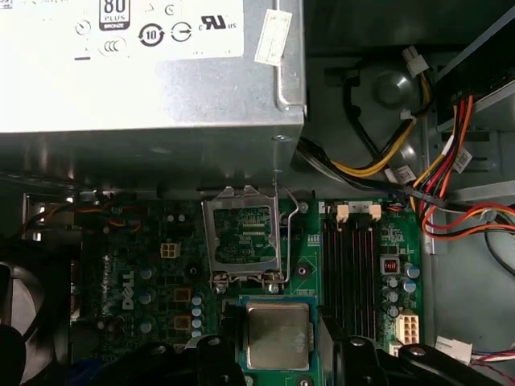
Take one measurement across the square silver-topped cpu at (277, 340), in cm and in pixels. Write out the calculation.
True size ≈ 3.2 cm
Opposite edges: (277, 369), (278, 302)
Size in pixels = √((278 - 277)² + (369 - 302)²) = 67 px
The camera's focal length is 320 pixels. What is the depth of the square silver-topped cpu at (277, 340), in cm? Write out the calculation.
Distance = focal length · true size / size in pixels = 320 · 3.2 / 67 = 15.3 cm
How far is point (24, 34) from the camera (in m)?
0.087
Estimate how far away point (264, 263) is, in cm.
21.1
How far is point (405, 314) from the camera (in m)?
0.202
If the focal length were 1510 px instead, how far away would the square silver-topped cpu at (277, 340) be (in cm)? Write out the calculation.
Distance = focal length · true size / size in pixels = 1510 · 3.2 / 67 = 72.1 cm
